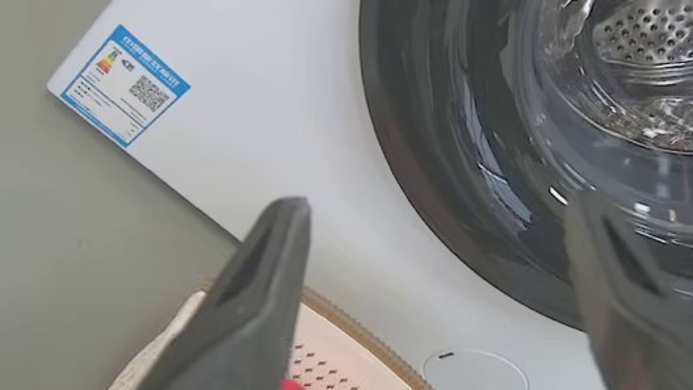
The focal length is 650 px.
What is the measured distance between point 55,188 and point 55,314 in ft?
0.353

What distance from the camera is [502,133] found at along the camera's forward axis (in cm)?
43.5

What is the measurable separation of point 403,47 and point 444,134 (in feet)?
0.232

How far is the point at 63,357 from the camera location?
20.34 inches

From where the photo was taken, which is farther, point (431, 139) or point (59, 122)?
point (59, 122)

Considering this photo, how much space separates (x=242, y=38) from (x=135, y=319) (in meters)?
0.251

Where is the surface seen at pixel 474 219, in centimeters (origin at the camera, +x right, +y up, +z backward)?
(9.4, -1.8, -47.2)

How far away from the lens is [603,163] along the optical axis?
45.2 centimetres

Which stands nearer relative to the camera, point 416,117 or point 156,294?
point 416,117

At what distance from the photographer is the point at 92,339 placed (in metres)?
0.534

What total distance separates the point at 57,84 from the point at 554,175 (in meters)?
0.411

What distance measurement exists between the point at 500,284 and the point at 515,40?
20.3 centimetres

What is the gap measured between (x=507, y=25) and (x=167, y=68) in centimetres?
26.8

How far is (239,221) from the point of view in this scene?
0.608 metres

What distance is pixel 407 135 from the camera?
1.453ft

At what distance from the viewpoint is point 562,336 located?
588mm

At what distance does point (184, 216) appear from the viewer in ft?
2.074

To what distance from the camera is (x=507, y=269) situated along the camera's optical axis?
491 millimetres

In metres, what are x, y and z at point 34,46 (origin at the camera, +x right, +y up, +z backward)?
(-0.284, 0.138, -0.615)

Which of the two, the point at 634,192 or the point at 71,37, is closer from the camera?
the point at 634,192

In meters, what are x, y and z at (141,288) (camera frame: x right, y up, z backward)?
(-0.170, -0.076, -0.576)
